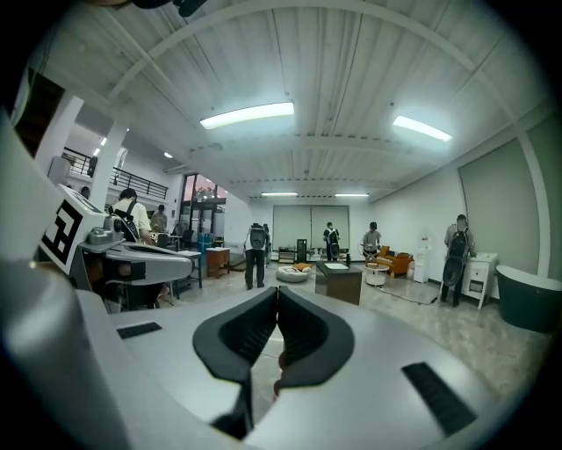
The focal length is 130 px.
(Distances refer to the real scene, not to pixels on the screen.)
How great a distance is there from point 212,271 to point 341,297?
325.1cm

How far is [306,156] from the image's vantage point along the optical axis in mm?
2764

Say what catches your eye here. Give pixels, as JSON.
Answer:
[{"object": "ceiling", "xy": [281, 71]}]

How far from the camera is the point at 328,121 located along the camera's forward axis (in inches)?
66.99

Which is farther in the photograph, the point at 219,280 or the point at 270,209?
the point at 270,209

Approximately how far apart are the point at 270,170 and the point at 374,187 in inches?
132.05

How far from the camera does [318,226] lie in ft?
19.144

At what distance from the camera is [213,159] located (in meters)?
2.772

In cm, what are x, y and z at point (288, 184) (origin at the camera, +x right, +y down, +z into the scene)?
(26.8, -128.3, 422.0)

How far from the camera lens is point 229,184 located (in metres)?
4.331

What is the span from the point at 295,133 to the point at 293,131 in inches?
2.05

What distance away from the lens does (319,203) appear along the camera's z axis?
5801 mm

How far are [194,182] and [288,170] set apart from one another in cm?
669.6

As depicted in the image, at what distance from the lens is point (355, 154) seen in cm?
245.6

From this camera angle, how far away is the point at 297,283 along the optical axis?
10.541ft

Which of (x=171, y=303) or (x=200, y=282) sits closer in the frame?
(x=171, y=303)

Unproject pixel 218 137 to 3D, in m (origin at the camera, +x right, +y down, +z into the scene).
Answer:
(-1.129, -1.568, 2.055)

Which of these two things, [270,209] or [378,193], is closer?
[378,193]
